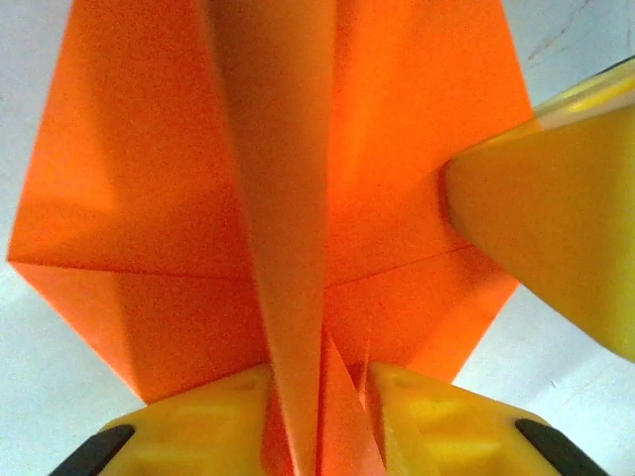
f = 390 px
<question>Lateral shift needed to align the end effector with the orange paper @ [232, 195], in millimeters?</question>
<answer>Left: 19 millimetres</answer>
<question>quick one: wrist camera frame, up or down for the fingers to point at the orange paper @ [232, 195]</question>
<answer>Up</answer>
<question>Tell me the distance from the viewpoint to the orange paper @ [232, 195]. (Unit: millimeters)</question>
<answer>79 millimetres</answer>
